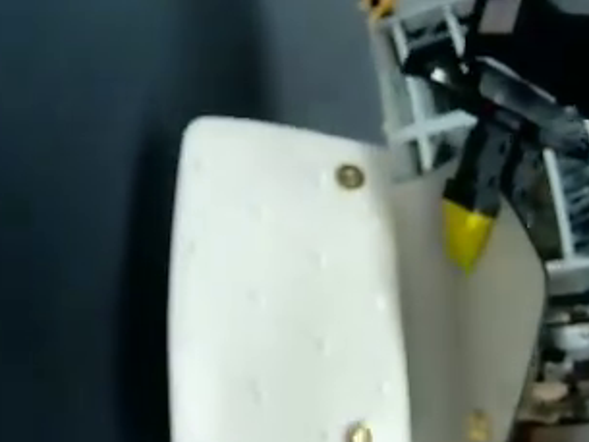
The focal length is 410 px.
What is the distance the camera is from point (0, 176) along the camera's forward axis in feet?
0.539

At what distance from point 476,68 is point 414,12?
3592 millimetres

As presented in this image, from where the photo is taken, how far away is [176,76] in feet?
0.909

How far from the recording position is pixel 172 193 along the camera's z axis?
10.00 inches

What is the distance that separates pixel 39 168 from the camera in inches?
7.21

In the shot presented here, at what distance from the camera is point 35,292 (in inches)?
6.60

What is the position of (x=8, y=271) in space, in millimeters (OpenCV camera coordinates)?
(-135, 16, 158)

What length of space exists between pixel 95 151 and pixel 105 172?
0.014 m

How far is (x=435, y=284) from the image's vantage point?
0.242 metres

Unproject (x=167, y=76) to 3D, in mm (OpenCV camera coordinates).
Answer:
(-90, -105, 270)

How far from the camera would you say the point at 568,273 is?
2187 millimetres

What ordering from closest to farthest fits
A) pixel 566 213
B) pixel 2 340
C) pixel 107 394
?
pixel 2 340 → pixel 107 394 → pixel 566 213

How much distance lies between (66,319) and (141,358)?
1.97 inches

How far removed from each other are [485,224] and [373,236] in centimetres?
6.6

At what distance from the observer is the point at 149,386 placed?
20.5cm

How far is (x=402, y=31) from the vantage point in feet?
10.744

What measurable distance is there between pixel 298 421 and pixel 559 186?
269.6 centimetres

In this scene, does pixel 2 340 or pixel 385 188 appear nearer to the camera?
pixel 2 340

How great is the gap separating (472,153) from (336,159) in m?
0.080

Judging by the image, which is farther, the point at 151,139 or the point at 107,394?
the point at 151,139

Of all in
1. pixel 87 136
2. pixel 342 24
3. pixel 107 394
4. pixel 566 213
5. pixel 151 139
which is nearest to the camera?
pixel 107 394

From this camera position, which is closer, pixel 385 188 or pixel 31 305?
pixel 31 305

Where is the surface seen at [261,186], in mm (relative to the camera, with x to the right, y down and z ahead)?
(-18, -19, 222)
